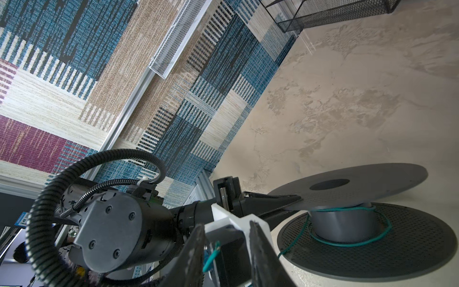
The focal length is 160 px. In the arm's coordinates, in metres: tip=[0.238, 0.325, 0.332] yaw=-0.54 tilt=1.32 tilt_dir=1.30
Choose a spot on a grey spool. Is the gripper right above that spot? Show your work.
Grey spool: pixel (418, 246)
Where the gripper would land: (327, 262)
Error right in the image ≈ 0.076 m
Error up in the image ≈ 0.007 m
Image right, in the arm's axes = (cos(yaw), sin(yaw)) = (cos(-0.54), sin(-0.54)) = (0.858, -0.514)
Image up, in the arm's axes = (-sin(yaw), cos(yaw)) = (0.514, 0.858)
Move = error right · image right + error up · image up = 0.076 · (0.858, -0.514) + 0.007 · (0.514, 0.858) = (0.069, -0.033) m
New position = tip + move = (0.238, 0.325) + (0.069, -0.033) = (0.307, 0.292) m
Length of the move = √(0.069² + (-0.033)²) = 0.076 m
Lined up (within 0.02 m)? 0.076 ≥ 0.02, so no
